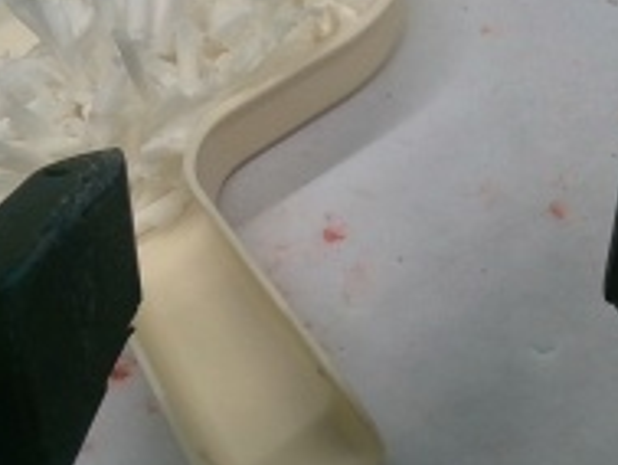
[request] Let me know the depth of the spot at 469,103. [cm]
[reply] Approximately 16.0 cm
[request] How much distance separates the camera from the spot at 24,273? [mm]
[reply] Approximately 75 mm
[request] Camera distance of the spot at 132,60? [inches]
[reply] Approximately 5.8 in
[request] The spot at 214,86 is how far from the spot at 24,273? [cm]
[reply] Approximately 8.1 cm
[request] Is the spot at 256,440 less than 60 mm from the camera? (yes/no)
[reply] No
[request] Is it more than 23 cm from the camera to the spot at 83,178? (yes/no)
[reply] No
